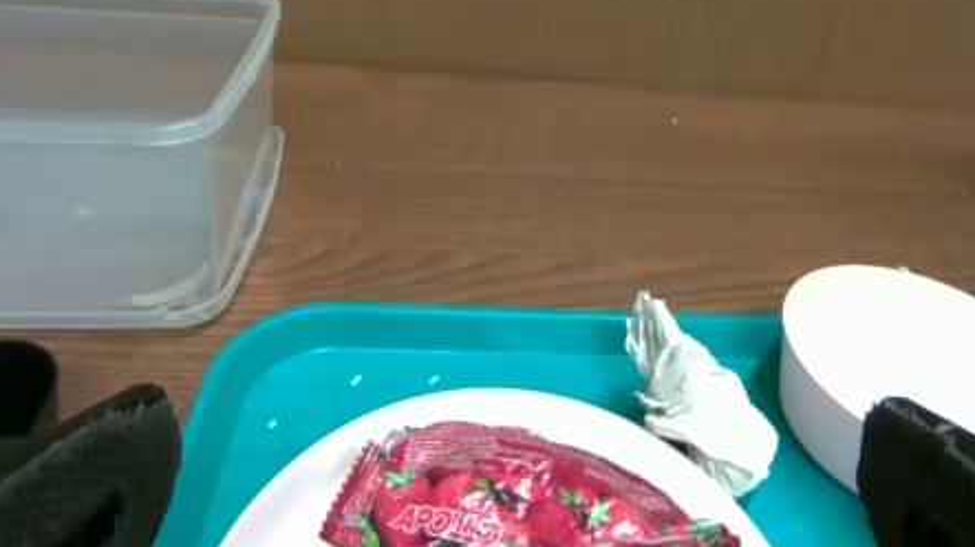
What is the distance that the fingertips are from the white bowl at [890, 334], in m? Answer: about 0.303 meters
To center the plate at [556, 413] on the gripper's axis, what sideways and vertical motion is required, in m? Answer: 0.014 meters right; 0.137 meters down
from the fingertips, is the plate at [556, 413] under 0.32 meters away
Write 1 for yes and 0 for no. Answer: 1
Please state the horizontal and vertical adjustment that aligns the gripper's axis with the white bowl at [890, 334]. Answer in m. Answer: 0.175 meters right; 0.146 meters down
